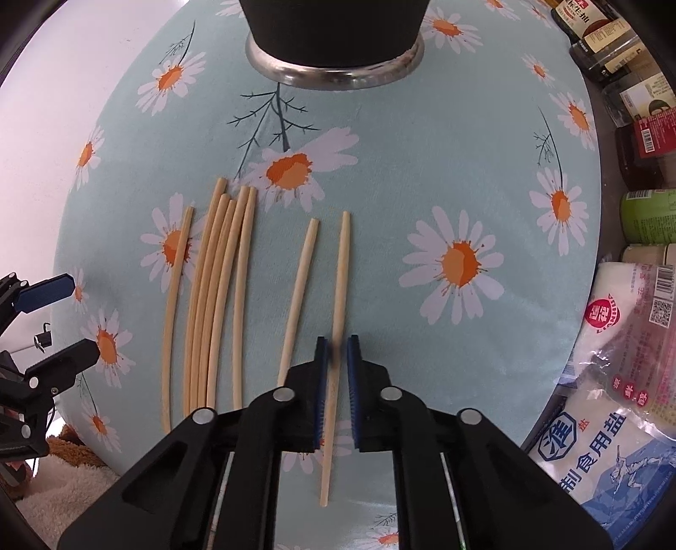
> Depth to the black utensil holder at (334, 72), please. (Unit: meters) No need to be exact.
0.11
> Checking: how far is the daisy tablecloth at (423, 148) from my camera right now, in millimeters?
120
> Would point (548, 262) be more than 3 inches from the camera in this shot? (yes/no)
yes
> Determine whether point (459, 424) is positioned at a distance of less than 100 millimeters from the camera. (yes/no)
yes
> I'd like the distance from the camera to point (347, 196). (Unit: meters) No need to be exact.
0.12
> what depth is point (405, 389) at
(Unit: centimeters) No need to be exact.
13
